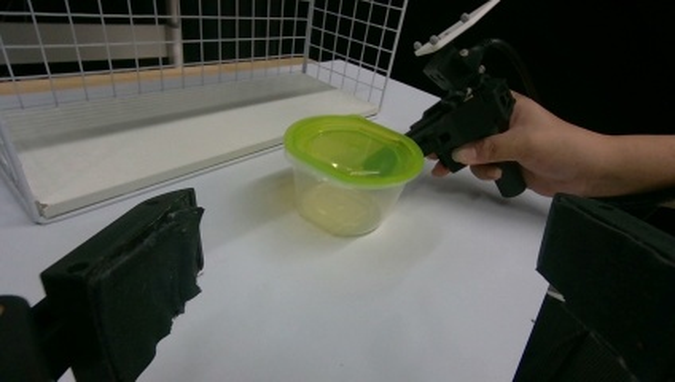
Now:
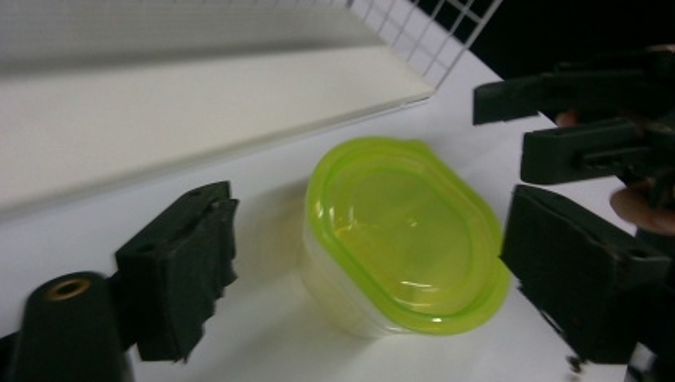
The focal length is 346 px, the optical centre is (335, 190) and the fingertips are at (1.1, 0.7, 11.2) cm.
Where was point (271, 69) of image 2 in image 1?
[255, 111]
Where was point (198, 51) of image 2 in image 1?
[202, 109]
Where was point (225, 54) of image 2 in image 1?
[221, 108]
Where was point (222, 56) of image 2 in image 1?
[219, 110]
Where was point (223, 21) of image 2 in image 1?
[216, 93]
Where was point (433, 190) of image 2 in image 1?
[368, 135]
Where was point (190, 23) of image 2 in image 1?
[194, 96]
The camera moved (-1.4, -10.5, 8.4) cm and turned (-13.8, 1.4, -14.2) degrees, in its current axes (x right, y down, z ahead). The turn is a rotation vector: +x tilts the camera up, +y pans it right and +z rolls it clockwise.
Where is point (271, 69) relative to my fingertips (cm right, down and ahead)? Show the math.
In image 1: (255, 111)
Lens distortion: small
Without the rotation = (255, 111) rotated by (13.8, -1.4, 14.2) degrees = (273, -5)
Shift in y = -5 - 69 = -74 px
Pixels from centre = -5 - 190 = -195 px
Depth = (focal length * move down - pixels from centre * move ahead) / shift = (346 * (-10.5) - (-195) * 8.4) / (-74) = (-3633 - (-1638)) / (-74) = -1995 / (-74) = 27.0 cm
Right of the camera = (x - centre x) * depth / focal length = (271 - 335) * 27.0 / 346 = -5.0 cm
Down from the camera = (y - centre y) * depth / focal length = (69 - 190) * 27.0 / 346 = -9.4 cm
From the fingertips = (right, down, depth) - fingertips = (-5.0, -9.4, 27.0) - (1.1, 0.7, 11.2) = (-6.1, -10.1, 15.8) cm
Between the fingers? no
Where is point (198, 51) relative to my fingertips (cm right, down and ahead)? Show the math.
In image 1: (202, 109)
Lens distortion: small
Without the rotation = (202, 109) rotated by (13.8, -1.4, 14.2) degrees = (215, -23)
Shift in y = -23 - 51 = -74 px
Pixels from centre = -23 - 190 = -213 px
Depth = (focal length * move down - pixels from centre * move ahead) / shift = (346 * (-10.5) - (-213) * 8.4) / (-74) = (-3633 - (-1789.2)) / (-74) = -1843.8 / (-74) = 24.9 cm
Right of the camera ~ -10.0 cm
Down from the camera ~ -10.1 cm
From the fingertips = (right, down, depth) - fingertips = (-10.0, -10.1, 24.9) - (1.1, 0.7, 11.2) = (-11.1, -10.8, 13.7) cm
Between the fingers? no
